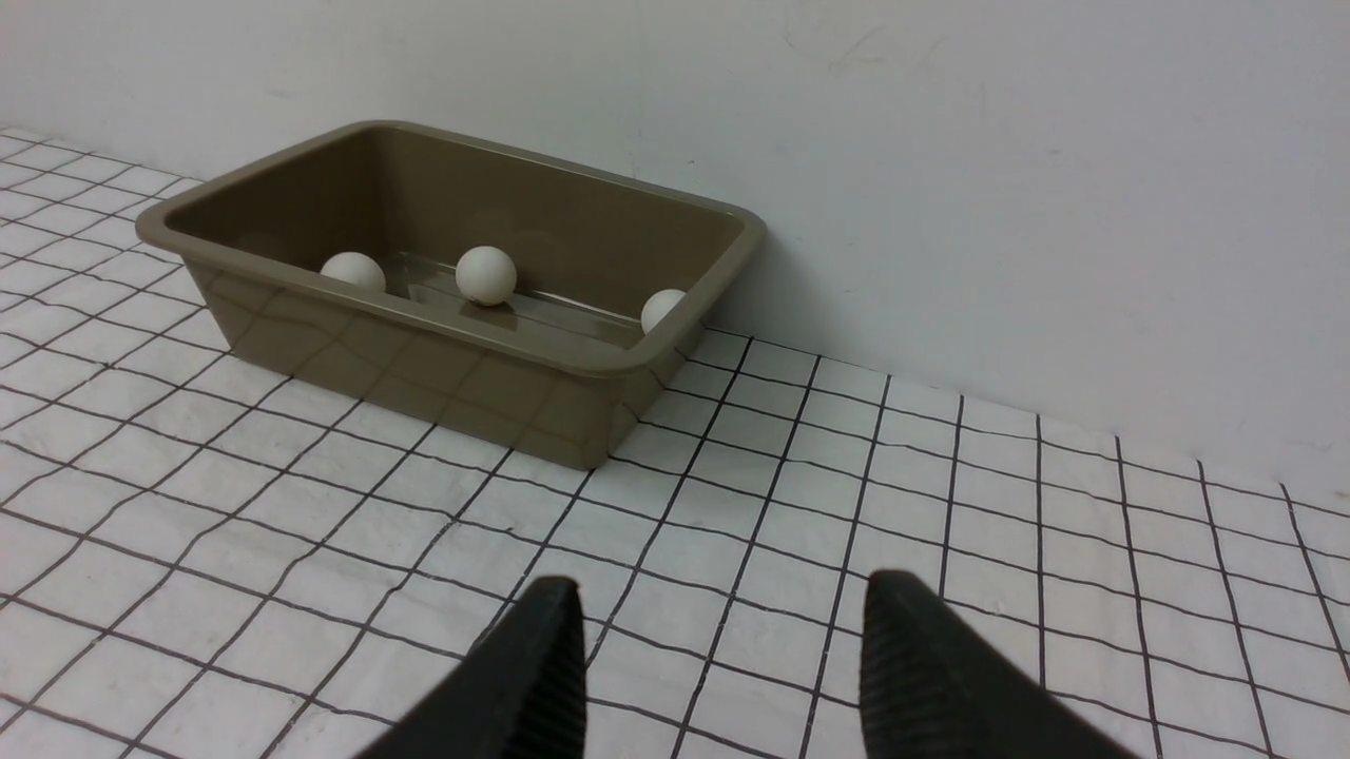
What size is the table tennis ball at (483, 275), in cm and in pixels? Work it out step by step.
Real size ≈ 4.0 cm
Endpoints: (455, 275), (516, 275)
Size in the image = 516 − 455 = 61 px
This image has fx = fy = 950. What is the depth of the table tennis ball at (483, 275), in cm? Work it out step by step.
Distance from the camera = focal length × real size / size in the image = 950 × 4.0 / 61 = 62.3 cm
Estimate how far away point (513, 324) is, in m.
0.647
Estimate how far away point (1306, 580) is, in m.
0.515
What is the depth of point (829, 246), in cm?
61.9
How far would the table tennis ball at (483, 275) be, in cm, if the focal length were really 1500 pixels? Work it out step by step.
Distance from the camera = focal length × real size / size in the image = 1500 × 4.0 / 61 = 98.4 cm
